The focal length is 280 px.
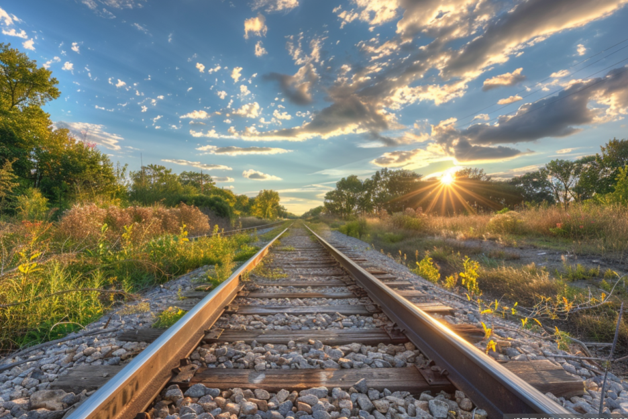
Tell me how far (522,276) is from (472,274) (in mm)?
1467

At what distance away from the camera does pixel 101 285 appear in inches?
157

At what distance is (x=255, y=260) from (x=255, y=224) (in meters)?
23.6

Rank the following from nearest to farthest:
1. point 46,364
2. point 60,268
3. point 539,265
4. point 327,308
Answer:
1. point 46,364
2. point 327,308
3. point 60,268
4. point 539,265

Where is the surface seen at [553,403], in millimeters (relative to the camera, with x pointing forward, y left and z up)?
(1242, -1046, -850)

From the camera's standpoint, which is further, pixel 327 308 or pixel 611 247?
pixel 611 247

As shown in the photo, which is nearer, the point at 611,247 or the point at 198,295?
the point at 198,295

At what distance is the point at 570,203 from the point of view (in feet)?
33.0

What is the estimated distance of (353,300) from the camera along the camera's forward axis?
345 cm

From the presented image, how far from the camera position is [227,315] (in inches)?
115

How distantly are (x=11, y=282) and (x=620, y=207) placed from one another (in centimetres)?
1299

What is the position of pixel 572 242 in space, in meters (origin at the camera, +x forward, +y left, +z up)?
(7.40, -6.76, -0.88)

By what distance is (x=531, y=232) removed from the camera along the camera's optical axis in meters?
9.87

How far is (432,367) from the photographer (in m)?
1.79

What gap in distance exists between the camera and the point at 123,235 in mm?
5364

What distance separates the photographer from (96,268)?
4239 mm

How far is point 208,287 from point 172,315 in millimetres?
1149

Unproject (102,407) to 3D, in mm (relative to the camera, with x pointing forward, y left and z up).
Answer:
(1204, 939, -881)

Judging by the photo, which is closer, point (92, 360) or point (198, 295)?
point (92, 360)

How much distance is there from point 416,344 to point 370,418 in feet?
2.94

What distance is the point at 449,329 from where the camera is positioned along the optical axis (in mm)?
2089

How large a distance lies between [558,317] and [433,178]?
4849cm

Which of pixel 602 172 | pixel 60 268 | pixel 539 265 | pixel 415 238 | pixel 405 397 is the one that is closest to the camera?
pixel 405 397
